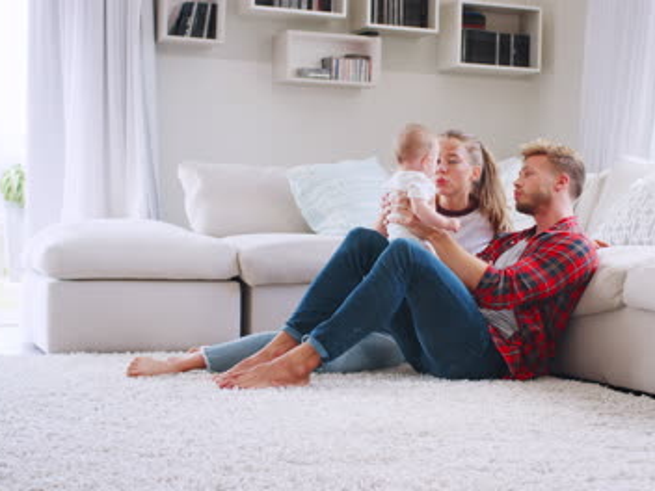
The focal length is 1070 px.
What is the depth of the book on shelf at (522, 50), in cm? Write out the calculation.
Endpoints: (521, 33), (521, 67)
Real span: about 19.2 cm
Span in the image = 67 - 33 = 34 px
Depth = focal length * real span / span in the image = 1070 * 19.2 / 34 = 604.2 cm
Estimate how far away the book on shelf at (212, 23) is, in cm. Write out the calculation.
Endpoints: (214, 2), (211, 39)
Real span: about 18.5 cm
Span in the image = sqrt((214 - 211)^2 + (39 - 2)^2) = 37 px
Depth = focal length * real span / span in the image = 1070 * 18.5 / 37 = 535.0 cm
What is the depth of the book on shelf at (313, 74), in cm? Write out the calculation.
Endpoints: (295, 72), (330, 74)
Real span: about 18.1 cm
Span in the image = sqrt((330 - 295)^2 + (74 - 72)^2) = 35 px
Depth = focal length * real span / span in the image = 1070 * 18.1 / 35 = 553.3 cm
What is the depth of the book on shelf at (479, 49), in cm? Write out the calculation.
Endpoints: (479, 29), (479, 64)
Real span: about 19.3 cm
Span in the image = 64 - 29 = 35 px
Depth = focal length * real span / span in the image = 1070 * 19.3 / 35 = 590.0 cm
